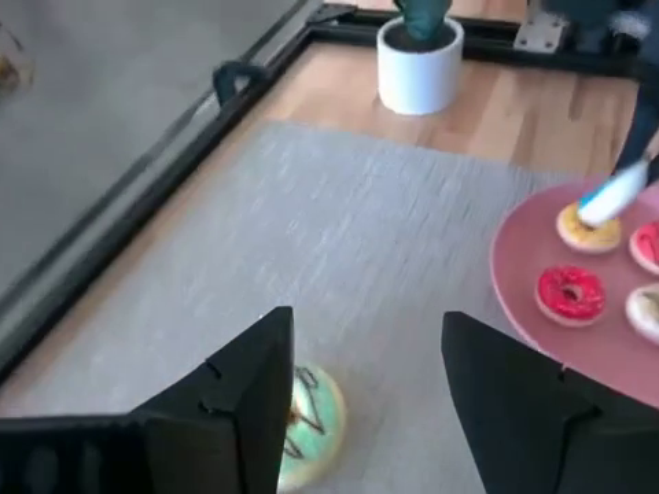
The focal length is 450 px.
Does moving the pink-iced donut seen at <571, 297> to the image centre require decreasing its x-coordinate?

yes

If the picture were reflected across its vertical centre line, is the green donut seen at <316, 424> then to the left or right of the pink-iced donut seen at <571, 297>?

right

